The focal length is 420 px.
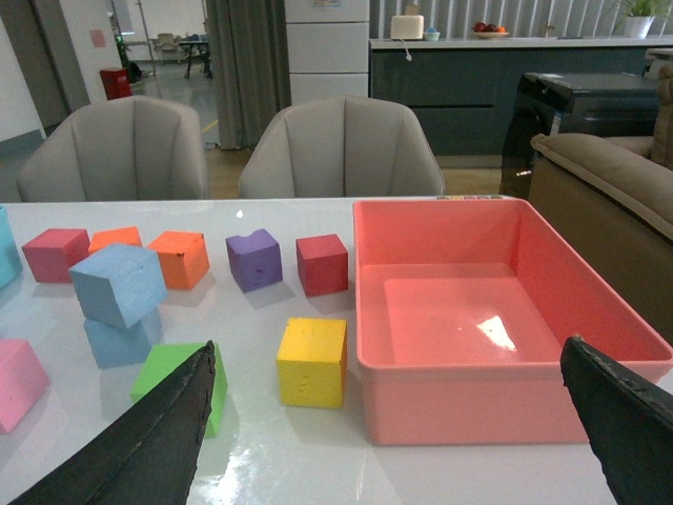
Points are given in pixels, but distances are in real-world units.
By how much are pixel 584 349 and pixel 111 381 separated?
474 mm

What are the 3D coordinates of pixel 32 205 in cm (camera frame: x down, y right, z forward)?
(-11.0, -64.4, 87.4)

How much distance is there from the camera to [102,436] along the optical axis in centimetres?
7.1

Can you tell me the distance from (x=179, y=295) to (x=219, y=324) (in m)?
0.098

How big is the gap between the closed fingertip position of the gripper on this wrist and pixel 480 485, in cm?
31.0

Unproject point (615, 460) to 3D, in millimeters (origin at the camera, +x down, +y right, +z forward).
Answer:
(40, 55, 82)

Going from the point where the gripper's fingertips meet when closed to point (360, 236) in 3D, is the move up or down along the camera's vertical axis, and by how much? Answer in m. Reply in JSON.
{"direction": "up", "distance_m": 0.053}

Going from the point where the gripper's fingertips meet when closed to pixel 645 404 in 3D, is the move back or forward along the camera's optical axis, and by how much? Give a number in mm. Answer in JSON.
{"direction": "back", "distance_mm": 26}

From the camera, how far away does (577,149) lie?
1467 mm

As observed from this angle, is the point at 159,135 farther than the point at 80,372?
Yes

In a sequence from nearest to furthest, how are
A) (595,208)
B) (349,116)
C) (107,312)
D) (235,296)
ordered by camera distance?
1. (107,312)
2. (235,296)
3. (349,116)
4. (595,208)

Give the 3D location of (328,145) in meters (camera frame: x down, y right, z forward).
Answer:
(-0.277, -0.022, 1.037)

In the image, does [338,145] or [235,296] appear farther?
[338,145]

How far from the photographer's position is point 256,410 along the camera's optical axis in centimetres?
40.9

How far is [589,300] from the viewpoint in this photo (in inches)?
16.73

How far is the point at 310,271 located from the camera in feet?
1.798

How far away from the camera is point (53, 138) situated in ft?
3.483

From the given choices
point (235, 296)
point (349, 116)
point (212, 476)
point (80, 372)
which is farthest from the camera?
point (349, 116)

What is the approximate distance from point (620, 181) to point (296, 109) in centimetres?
97.4

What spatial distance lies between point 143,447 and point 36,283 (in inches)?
26.85

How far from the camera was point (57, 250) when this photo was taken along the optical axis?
0.584 m

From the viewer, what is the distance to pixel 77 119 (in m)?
1.084

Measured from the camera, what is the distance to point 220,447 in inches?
14.74

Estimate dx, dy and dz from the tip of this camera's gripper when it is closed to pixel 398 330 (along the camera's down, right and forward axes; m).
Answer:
(0.066, 0.065, 0.406)

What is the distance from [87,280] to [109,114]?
2.872ft

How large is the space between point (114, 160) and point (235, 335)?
0.832m
